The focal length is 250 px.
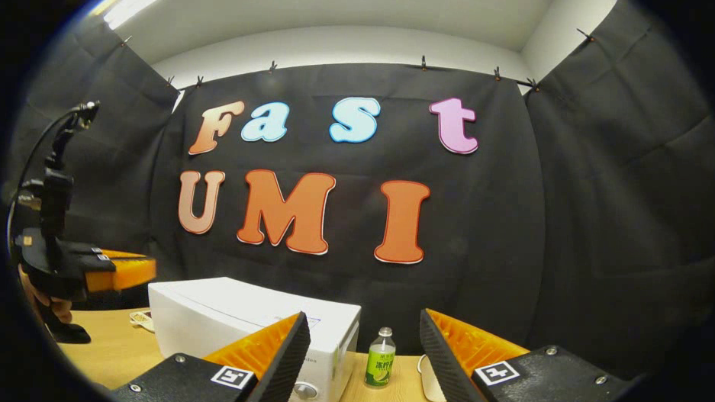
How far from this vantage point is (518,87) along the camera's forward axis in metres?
0.85

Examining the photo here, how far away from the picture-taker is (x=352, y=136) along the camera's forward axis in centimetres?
84.9

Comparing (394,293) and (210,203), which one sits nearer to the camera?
(394,293)

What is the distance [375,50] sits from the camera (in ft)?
4.85

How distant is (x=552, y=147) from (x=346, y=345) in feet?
3.26

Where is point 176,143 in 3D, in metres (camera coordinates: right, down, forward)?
(-0.921, -0.338, 0.951)

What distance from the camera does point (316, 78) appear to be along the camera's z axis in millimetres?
945

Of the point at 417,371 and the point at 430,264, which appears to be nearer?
the point at 417,371

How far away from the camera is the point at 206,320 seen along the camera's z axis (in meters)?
0.32

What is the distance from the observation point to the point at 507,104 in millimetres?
827

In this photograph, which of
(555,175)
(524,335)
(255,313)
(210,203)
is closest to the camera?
(255,313)

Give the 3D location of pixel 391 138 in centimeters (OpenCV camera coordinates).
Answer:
(11.7, -25.0, 82.5)

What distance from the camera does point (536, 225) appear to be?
2.218 feet

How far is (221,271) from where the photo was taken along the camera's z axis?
0.79 meters

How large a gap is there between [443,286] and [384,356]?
351 mm

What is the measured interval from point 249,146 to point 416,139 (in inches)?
25.16

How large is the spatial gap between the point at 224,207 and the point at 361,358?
77.7 centimetres
